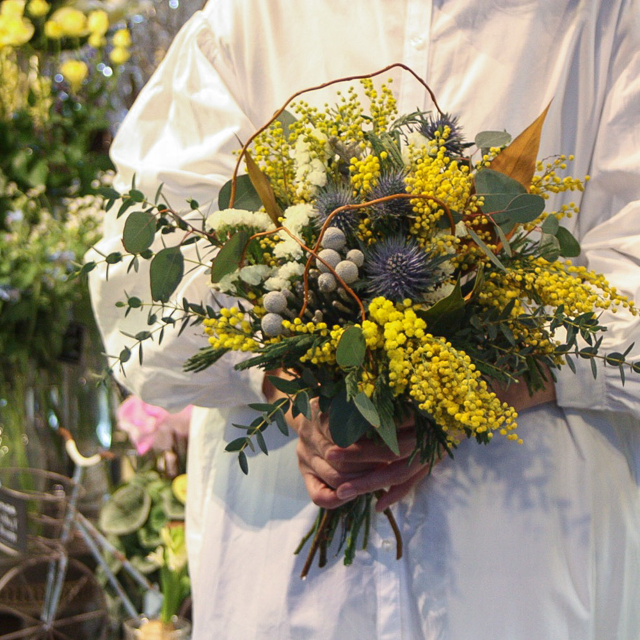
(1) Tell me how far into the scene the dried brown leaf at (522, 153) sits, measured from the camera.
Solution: 103.5 centimetres
